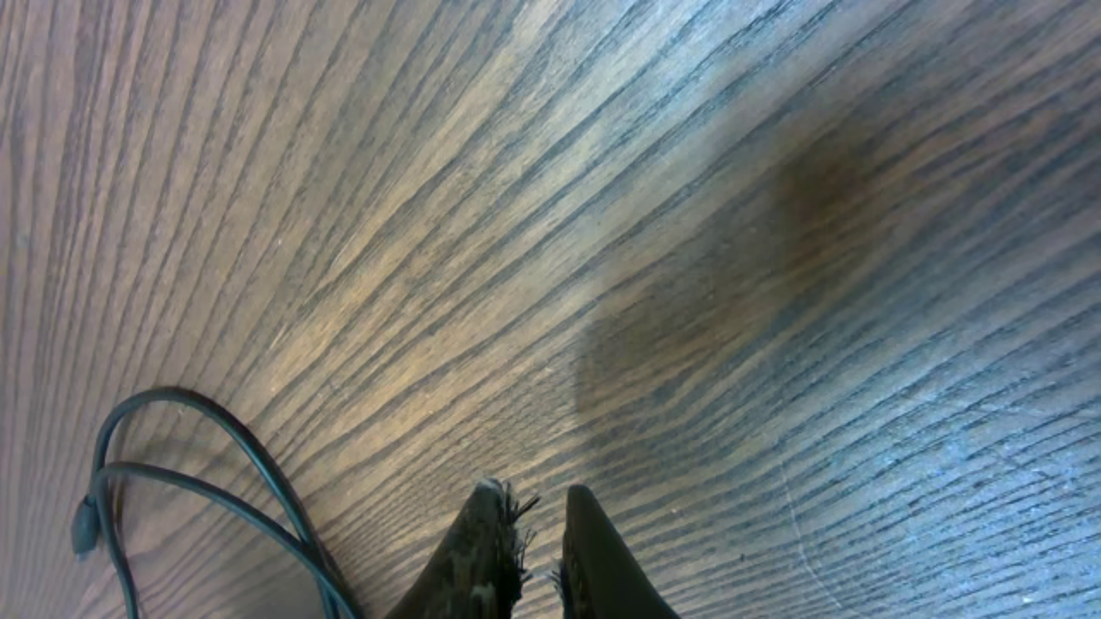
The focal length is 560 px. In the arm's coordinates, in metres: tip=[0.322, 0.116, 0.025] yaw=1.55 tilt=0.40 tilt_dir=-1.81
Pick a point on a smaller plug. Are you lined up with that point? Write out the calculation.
Smaller plug: pixel (86, 521)
Spot straight below the gripper: (605, 414)
Gap right in the image ≈ -0.243 m
Gap up in the image ≈ -0.115 m
Image right, in the arm's axes = (cos(yaw), sin(yaw)) = (cos(1.55), sin(1.55)) = (0.021, 1.000)
Image up, in the arm's axes = (-sin(yaw), cos(yaw)) = (-1.000, 0.021)
Move = gap right × image right + gap up × image up = -0.243 × (0.021, 1.000) + (-0.115) × (-1.000, 0.021) = (0.110, -0.245) m
Target = tip + move = (0.322, 0.116) + (0.110, -0.245) = (0.432, -0.129) m
Distance to move = √(0.110² + (-0.245)²) = 0.269 m
Lined up (within 0.02 m)? 0.269 ≥ 0.02, so no
